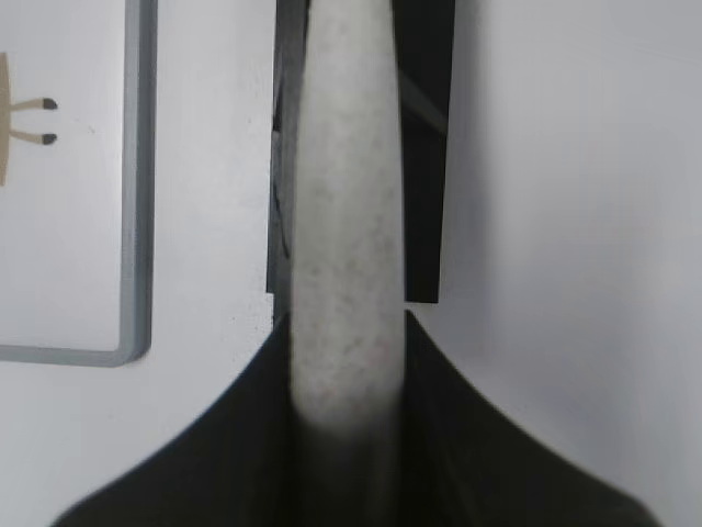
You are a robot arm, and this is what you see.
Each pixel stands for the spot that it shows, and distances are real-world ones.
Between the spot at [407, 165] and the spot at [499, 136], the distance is 4.3 cm.
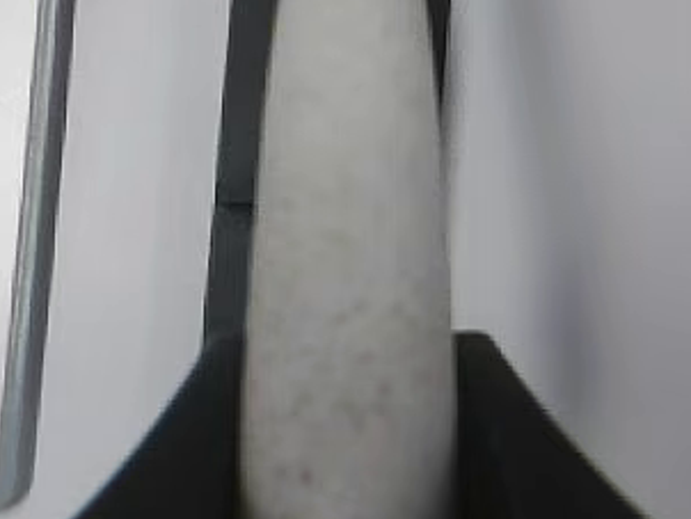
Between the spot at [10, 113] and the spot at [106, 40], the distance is 4.2 cm.
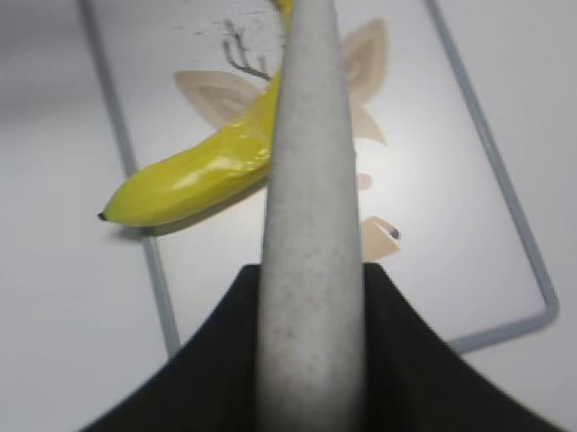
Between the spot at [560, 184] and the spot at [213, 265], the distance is 21.5 cm.
